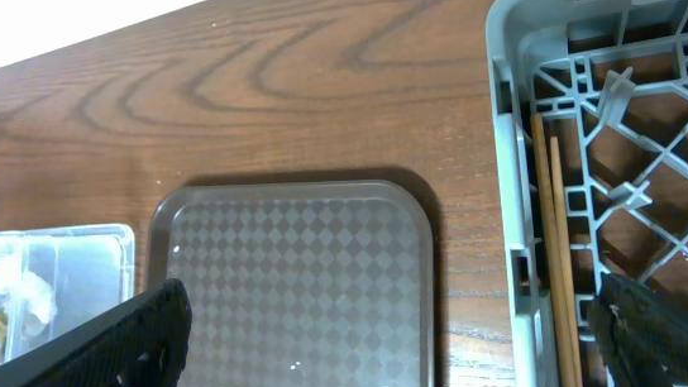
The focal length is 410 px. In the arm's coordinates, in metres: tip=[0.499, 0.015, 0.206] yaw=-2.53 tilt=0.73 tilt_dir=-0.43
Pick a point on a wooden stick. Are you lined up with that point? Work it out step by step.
Wooden stick: at (538, 133)
Where the gripper would land if lowered vertically: (510, 263)
Gap right in the picture ≈ 0.025 m
Gap up in the picture ≈ 0.086 m
Picture right, in the arm's axes = (cos(yaw), sin(yaw)) = (cos(-2.53), sin(-2.53)) = (-0.819, -0.574)
Picture up, in the arm's axes = (-sin(yaw), cos(yaw)) = (0.574, -0.819)
Move = gap right * picture right + gap up * picture up = 0.025 * (-0.819, -0.574) + 0.086 * (0.574, -0.819) = (0.029, -0.085) m
New position = tip + move = (0.499, 0.015) + (0.029, -0.085) = (0.528, -0.070) m
Length of the move = sqrt(0.029^2 + (-0.085)^2) = 0.090 m
Lined up (within 0.02 m)? 0.090 >= 0.02, so no
